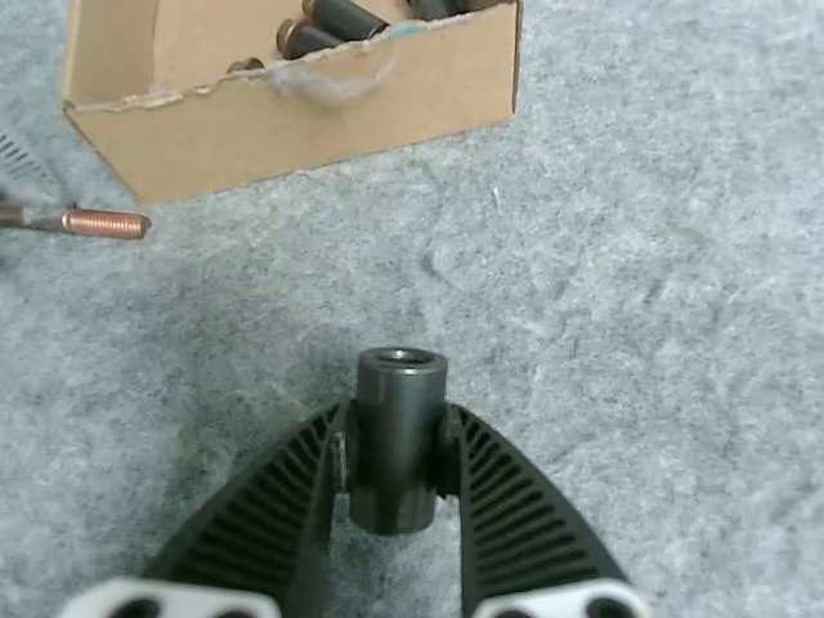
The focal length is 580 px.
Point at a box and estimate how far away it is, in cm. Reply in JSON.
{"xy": [296, 110], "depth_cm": 19.9}
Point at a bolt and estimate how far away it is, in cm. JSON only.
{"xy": [101, 223], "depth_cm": 21.2}
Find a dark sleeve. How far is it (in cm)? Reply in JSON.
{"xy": [399, 412], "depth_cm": 11.7}
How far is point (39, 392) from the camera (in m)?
0.191
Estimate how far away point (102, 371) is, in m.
0.191
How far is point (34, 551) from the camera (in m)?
0.166
